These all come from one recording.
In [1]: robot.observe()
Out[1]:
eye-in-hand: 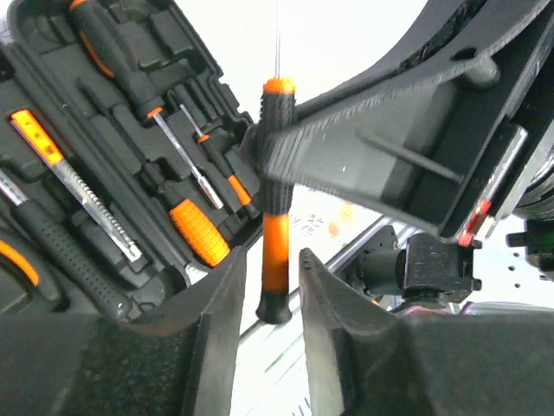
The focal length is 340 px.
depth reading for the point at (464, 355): 0.03 m
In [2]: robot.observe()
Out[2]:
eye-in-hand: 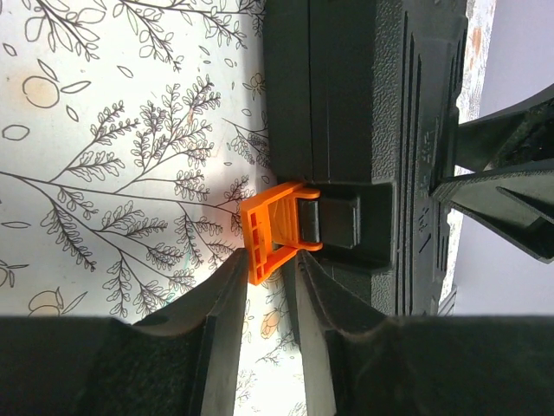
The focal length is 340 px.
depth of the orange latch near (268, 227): 0.16 m
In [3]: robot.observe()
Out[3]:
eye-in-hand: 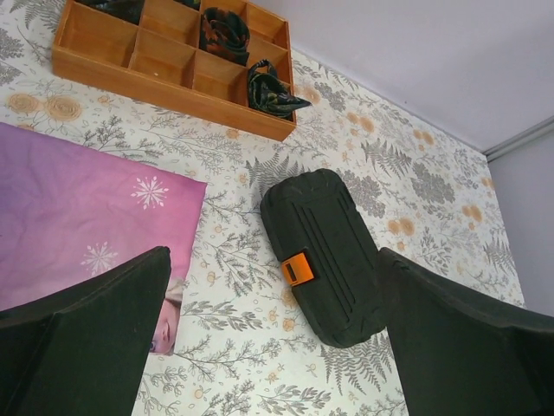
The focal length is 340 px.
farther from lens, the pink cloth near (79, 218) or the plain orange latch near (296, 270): the plain orange latch
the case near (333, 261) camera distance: 0.46 m
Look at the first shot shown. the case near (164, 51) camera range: 0.31 m
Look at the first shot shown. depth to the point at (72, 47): 0.26 m
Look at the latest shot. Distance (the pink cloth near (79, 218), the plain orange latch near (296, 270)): 0.26 m
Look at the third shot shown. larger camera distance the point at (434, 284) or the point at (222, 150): the point at (222, 150)
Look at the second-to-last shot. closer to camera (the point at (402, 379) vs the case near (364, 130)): the point at (402, 379)
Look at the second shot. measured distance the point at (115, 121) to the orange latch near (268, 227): 0.08 m
